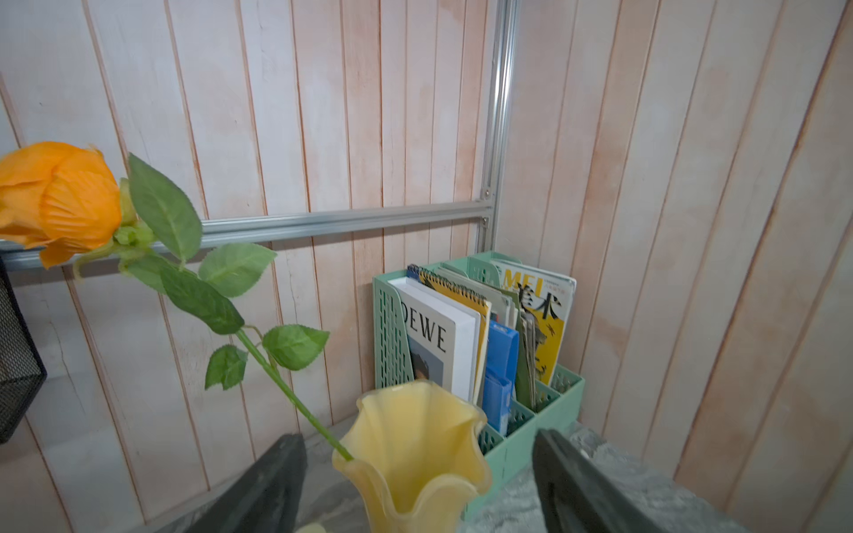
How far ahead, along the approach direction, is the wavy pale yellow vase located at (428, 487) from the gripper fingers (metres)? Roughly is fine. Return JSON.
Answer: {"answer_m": 0.08}
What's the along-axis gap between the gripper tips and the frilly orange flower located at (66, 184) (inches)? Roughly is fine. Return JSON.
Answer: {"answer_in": 4}
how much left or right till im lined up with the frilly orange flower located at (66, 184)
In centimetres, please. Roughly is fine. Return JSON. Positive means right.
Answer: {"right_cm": -20}
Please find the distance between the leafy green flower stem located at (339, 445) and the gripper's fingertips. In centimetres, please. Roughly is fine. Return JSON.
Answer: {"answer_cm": 20}
